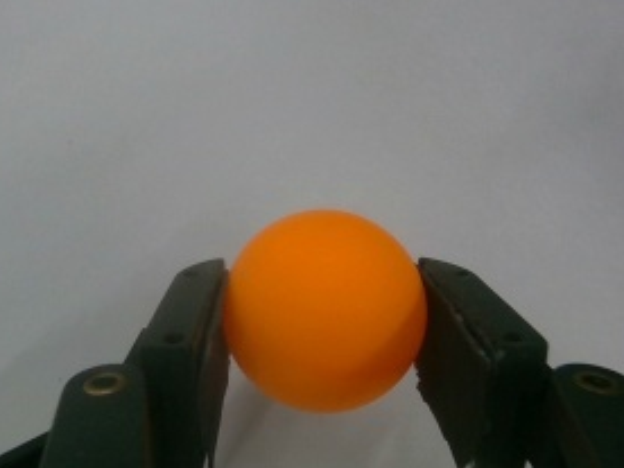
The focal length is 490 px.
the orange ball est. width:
1.3 inches
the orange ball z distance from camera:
2.8 inches
